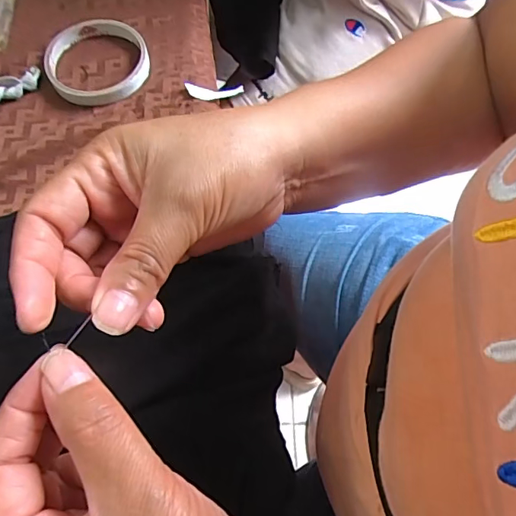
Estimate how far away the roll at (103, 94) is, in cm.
38.7
